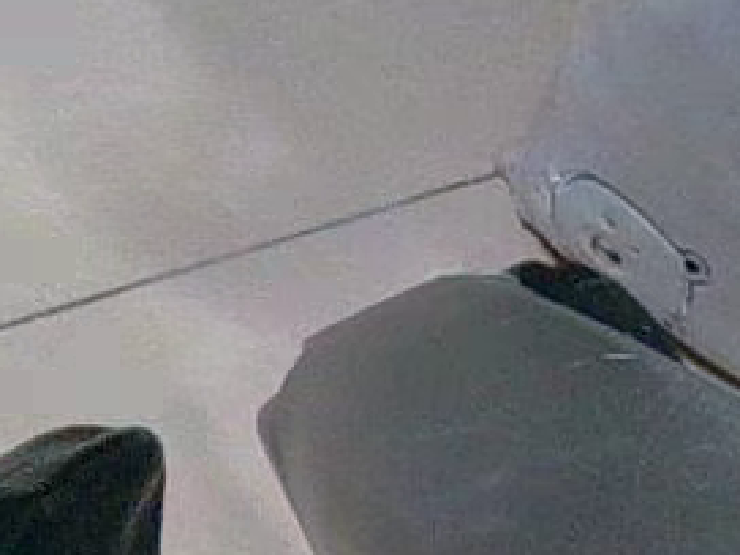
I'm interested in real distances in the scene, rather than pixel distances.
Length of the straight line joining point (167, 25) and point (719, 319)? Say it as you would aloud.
thirty-two centimetres

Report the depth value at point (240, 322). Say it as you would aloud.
fifty-three centimetres

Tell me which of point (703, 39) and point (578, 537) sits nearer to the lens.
point (578, 537)

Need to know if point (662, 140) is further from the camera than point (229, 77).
nope

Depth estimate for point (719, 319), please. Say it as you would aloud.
forty-seven centimetres

